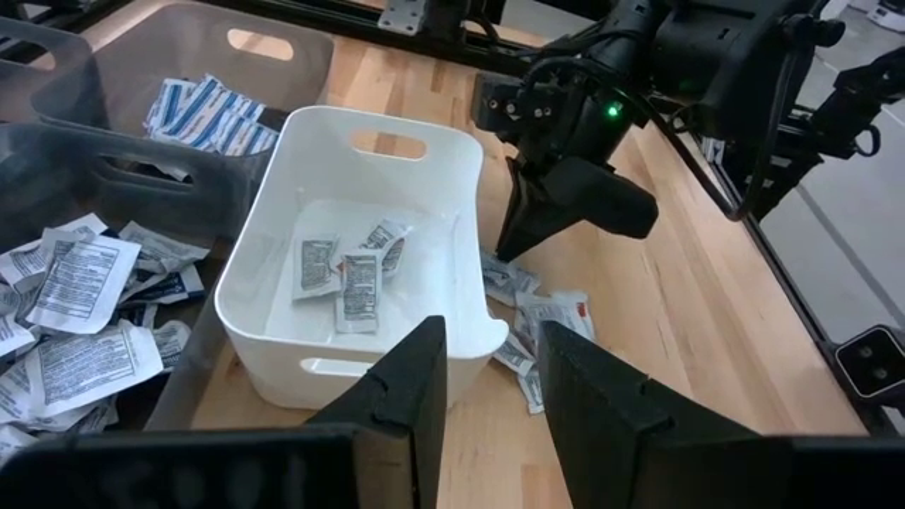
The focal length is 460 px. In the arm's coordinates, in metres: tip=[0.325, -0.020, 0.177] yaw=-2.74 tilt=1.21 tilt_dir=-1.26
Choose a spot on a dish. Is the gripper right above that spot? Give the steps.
Dish: at (347, 276)
Spot straight below the gripper: below the picture
Gap right in the picture ≈ -0.055 m
Gap up in the picture ≈ 0.158 m
Picture right, in the arm's axes = (cos(yaw), sin(yaw)) = (cos(-2.74), sin(-2.74)) = (-0.920, -0.391)
Picture up, in the arm's axes = (-sin(yaw), cos(yaw)) = (0.391, -0.920)
Move = gap right × picture right + gap up × picture up = -0.055 × (-0.920, -0.391) + 0.158 × (0.391, -0.920) = (0.112, -0.124) m
Goal = tip + move = (0.325, -0.020) + (0.112, -0.124) = (0.437, -0.144) m
Distance to move = √(0.112² + (-0.124)²) = 0.167 m
Lined up (within 0.02 m)? 0.167 ≥ 0.02, so no
